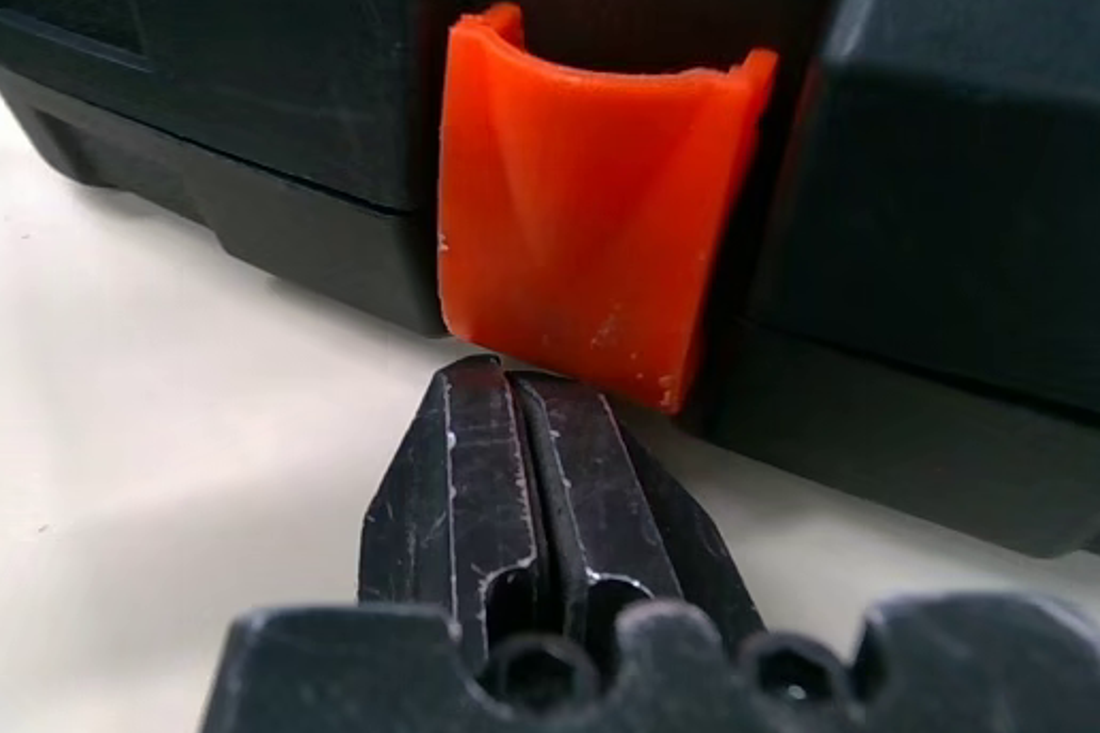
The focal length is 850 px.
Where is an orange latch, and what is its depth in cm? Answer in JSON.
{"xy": [595, 222], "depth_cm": 7.6}
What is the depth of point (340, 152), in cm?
8.8
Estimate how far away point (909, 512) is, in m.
0.090
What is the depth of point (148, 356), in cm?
12.0
